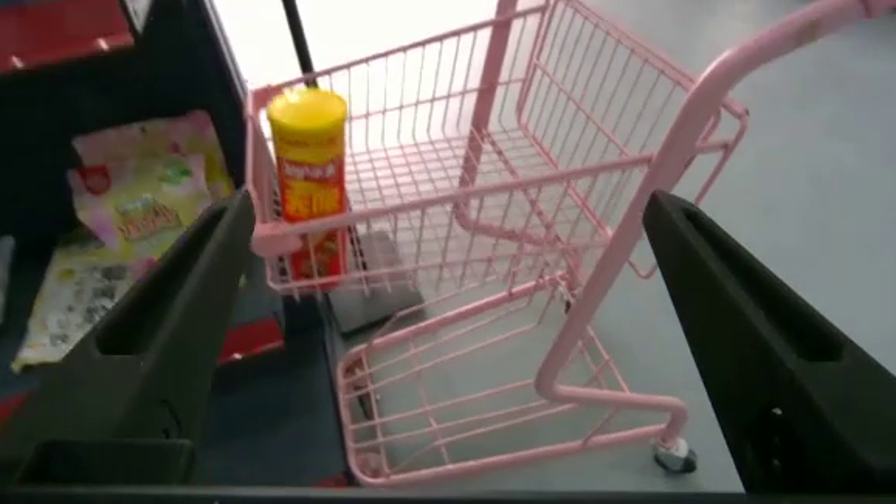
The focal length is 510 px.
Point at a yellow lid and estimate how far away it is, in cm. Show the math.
Position in the image: (307, 110)
Edges: (268, 110), (346, 110)
Size in the image = 346 - 268 = 78 px
Physical size ≈ 6.6 cm
Distance from the camera = focal length × physical size / size in the image = 510 × 6.6 / 78 = 43.2 cm
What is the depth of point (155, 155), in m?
0.679
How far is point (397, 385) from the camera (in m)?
1.145
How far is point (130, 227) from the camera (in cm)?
63.0
